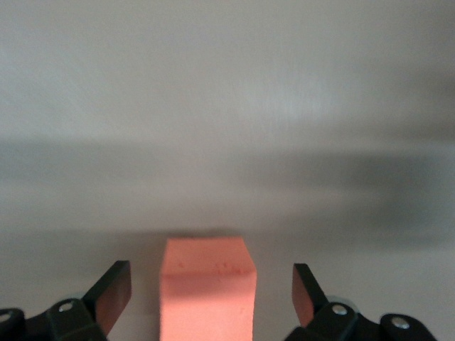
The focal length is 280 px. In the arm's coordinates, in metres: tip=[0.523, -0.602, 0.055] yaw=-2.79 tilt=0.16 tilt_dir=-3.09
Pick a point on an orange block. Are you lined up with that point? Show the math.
Orange block: at (207, 276)
Going straight down, the gripper lands at: (212, 277)
Gap right in the picture ≈ -0.003 m
Gap up in the picture ≈ 0.001 m
Picture right, in the arm's axes = (cos(yaw), sin(yaw)) = (cos(-2.79), sin(-2.79)) = (-0.939, -0.344)
Picture up, in the arm's axes = (-sin(yaw), cos(yaw)) = (0.344, -0.939)
Move = gap right * picture right + gap up * picture up = -0.003 * (-0.939, -0.344) + 0.001 * (0.344, -0.939) = (0.003, 0.000) m
Target = tip + move = (0.523, -0.602) + (0.003, 0.000) = (0.526, -0.602) m
Distance to move = sqrt(0.003^2 + 0.000^2) = 0.003 m
Lined up (within 0.02 m)? 0.003 < 0.02, so yes
